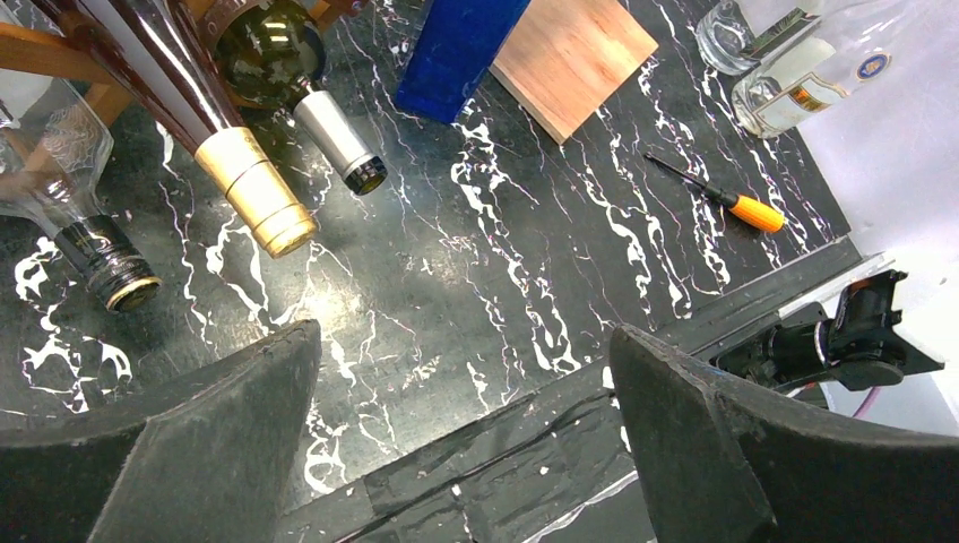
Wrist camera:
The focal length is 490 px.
(1) What lateral offset separates the wine bottle at (54,136) from the gripper's fingertips in mm?
Solution: 223 mm left
(2) I need the distance between the fingertips and the blue bottle at (467,25). (Unit: mm)
Solution: 282 mm
(3) Tell me whether the gold foil cap at (231,157) sits left of the fingers.
Solution: yes
(4) tcp to the gold foil cap at (231,157) along the approach axis, how far
(Unit: mm)
Solution: 111 mm
(5) How far forward must the end effector still travel before its fingertips draw even with the wine bottle at (54,136) in mm?
Solution: 143 mm
